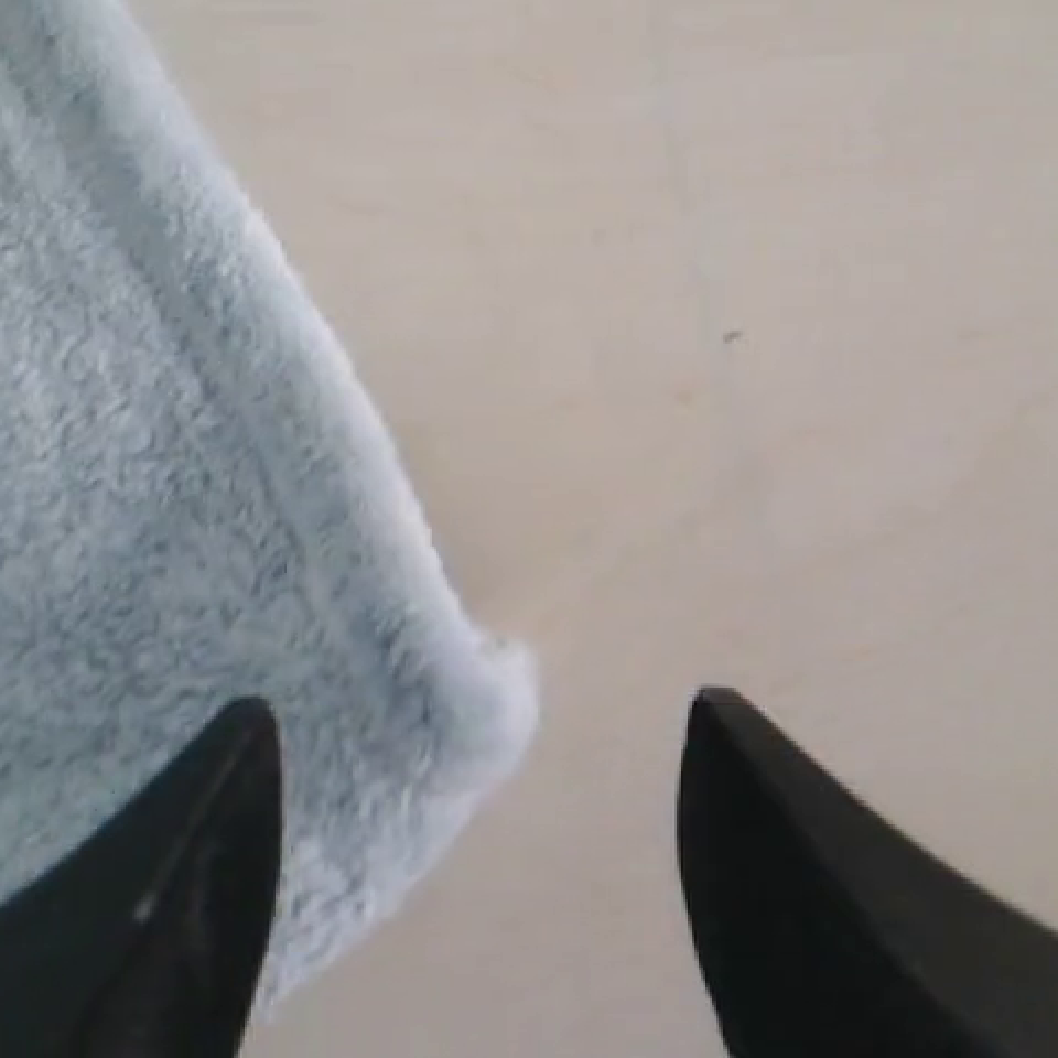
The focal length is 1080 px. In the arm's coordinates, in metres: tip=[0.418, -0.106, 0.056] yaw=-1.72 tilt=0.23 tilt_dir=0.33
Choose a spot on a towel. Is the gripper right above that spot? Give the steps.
Towel: at (95, 494)
Spot straight below the gripper: (512, 619)
Error right in the picture ≈ -0.069 m
Error up in the picture ≈ 0.020 m
Picture right, in the arm's axes = (cos(yaw), sin(yaw)) = (cos(-1.72), sin(-1.72)) = (-0.149, -0.989)
Picture up, in the arm's axes = (-sin(yaw), cos(yaw)) = (0.989, -0.149)
Move = error right × picture right + error up × picture up = -0.069 × (-0.149, -0.989) + 0.020 × (0.989, -0.149) = (0.030, 0.065) m
Goal = tip + move = (0.418, -0.106) + (0.030, 0.065) = (0.448, -0.041) m
Distance to move = √(0.030² + 0.065²) = 0.072 m
Lined up (within 0.02 m)? 0.072 ≥ 0.02, so no
